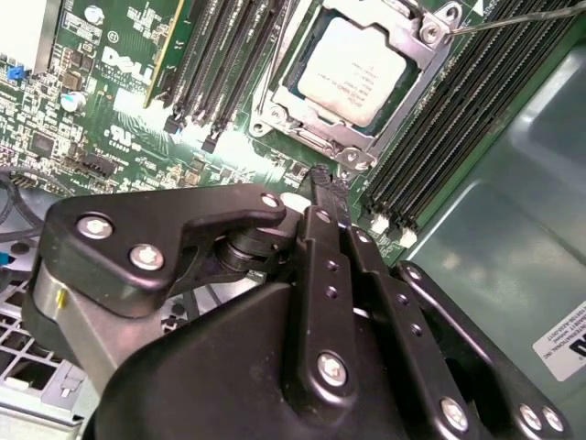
(1) How broad is the cpu?
A. 0.9 centimetres B. 4.3 centimetres C. 9.4 centimetres D. 2.0 centimetres
Solution: B. 4.3 centimetres
(2) Estimate the real-world distance between the cover @ (417, 86) and the lever @ (515, 19).
A. 5.5 centimetres B. 11.6 centimetres C. 2.6 centimetres
Solution: A. 5.5 centimetres
(3) Estimate the distance from the camera to the cover.
A. 18.5 centimetres B. 32.1 centimetres
Solution: A. 18.5 centimetres
(4) Compute the depth of the cpu in camera coordinates.
A. 33.1 centimetres B. 9.3 centimetres C. 17.6 centimetres
Solution: C. 17.6 centimetres
